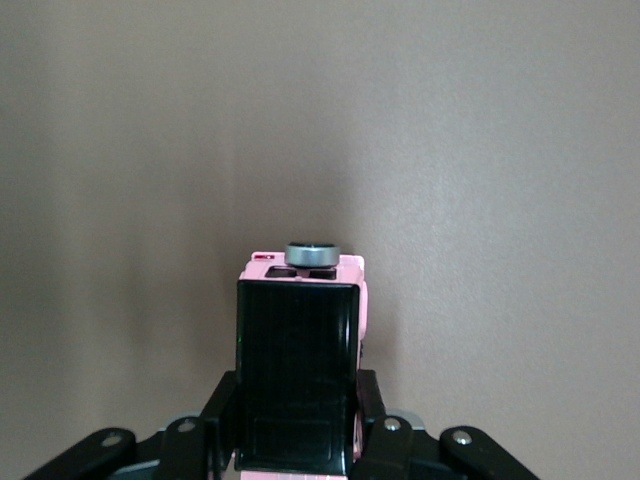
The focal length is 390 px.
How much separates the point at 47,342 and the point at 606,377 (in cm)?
26.9

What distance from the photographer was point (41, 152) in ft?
0.601

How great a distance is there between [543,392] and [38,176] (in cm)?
26.1

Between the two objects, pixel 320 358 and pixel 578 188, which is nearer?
pixel 320 358

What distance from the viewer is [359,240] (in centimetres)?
17.9

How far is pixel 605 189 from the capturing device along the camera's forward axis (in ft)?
0.563

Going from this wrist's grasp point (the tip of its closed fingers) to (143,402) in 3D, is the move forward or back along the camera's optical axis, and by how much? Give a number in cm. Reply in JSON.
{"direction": "forward", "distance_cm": 2.6}

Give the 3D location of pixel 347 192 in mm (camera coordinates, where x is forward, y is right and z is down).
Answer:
(177, 11, -24)

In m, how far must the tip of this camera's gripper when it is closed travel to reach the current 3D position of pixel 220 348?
0.046

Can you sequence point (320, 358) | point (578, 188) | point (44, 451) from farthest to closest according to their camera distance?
point (44, 451) → point (578, 188) → point (320, 358)

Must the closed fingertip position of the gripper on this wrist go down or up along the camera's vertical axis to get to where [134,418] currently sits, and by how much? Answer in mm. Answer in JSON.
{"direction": "down", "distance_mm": 24}

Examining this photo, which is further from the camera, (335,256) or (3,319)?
(3,319)

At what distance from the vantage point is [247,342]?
133 mm

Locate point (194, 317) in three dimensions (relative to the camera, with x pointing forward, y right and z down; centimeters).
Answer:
(18.5, -6.2, 3.5)

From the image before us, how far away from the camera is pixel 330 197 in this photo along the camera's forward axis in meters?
0.178

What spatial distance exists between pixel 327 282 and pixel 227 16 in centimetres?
13.2

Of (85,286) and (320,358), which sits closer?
(320,358)

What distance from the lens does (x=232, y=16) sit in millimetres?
174

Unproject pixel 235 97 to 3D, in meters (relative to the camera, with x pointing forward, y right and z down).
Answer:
(0.177, -0.040, -0.067)

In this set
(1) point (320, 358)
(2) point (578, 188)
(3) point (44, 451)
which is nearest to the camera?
(1) point (320, 358)

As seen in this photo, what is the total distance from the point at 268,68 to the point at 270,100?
0.014 metres

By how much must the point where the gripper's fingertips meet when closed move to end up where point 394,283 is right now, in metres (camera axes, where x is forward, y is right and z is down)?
(0.015, 0.043, -0.044)

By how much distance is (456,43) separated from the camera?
0.558 feet

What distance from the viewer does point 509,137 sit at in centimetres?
17.2

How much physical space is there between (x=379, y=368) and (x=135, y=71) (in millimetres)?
179

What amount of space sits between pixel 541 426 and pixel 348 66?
190mm

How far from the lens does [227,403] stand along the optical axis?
133 millimetres
